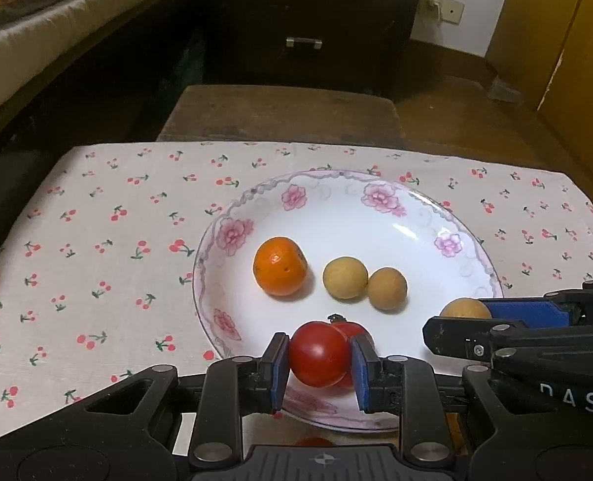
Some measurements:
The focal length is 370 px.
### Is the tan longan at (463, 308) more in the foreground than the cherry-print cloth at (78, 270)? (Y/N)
Y

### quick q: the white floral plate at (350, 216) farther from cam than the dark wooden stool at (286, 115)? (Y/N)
N

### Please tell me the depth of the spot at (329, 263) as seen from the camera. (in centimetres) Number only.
22.2

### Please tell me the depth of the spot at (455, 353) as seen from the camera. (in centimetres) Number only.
15.0

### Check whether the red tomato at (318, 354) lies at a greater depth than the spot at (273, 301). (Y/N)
N

